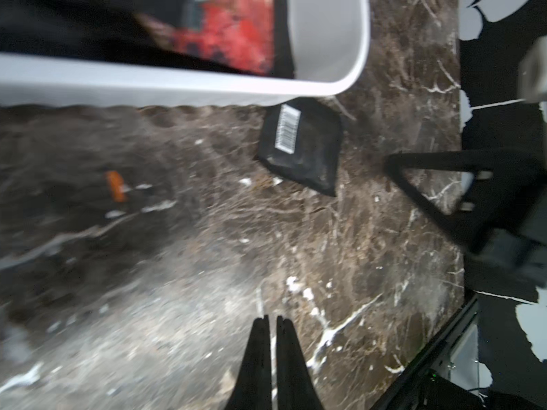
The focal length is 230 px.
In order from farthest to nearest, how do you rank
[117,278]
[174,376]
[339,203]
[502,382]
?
[502,382]
[339,203]
[174,376]
[117,278]

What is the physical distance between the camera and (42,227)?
4.17 inches

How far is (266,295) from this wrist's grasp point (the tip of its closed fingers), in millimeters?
87

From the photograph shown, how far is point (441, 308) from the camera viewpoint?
395 mm

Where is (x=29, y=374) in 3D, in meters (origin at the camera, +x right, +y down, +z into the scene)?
(-0.107, 0.070, 0.106)

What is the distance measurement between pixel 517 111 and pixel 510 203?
1.639ft

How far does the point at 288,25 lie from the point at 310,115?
64mm

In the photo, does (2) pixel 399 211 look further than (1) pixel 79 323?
Yes

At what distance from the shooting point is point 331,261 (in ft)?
0.74

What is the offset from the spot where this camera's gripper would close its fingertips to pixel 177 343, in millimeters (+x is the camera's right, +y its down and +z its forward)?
(-61, 30, 47)

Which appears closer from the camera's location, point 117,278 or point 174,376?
point 117,278

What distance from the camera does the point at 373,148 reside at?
264mm

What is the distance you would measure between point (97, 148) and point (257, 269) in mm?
120

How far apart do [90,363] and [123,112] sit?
0.12 metres

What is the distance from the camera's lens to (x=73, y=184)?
0.365 feet

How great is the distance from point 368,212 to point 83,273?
0.25m

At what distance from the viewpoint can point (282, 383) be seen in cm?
6.6

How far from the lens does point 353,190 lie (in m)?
0.24

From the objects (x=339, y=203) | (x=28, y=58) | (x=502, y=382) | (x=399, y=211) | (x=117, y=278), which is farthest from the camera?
(x=502, y=382)

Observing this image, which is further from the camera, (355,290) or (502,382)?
(502,382)

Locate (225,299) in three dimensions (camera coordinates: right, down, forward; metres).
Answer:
(-0.033, 0.061, 0.161)

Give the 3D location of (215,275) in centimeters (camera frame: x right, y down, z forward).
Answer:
(-3.8, 4.4, 15.6)

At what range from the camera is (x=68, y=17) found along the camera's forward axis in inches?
3.00

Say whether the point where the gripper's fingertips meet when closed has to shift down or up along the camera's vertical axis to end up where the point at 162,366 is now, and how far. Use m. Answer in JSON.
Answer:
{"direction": "down", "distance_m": 0.040}

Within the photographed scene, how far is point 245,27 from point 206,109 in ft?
0.20

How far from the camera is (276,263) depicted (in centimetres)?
18.6

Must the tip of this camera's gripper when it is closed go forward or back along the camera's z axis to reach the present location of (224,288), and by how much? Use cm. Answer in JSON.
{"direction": "forward", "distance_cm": 6.4}
